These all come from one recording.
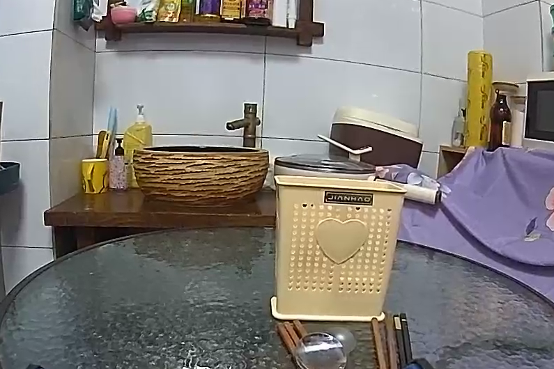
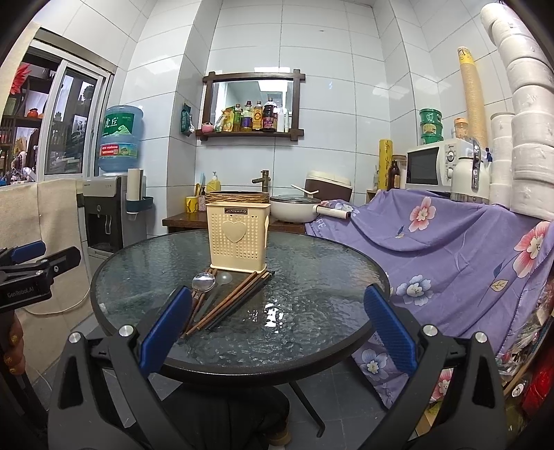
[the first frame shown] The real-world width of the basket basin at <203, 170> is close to 14.8 cm.
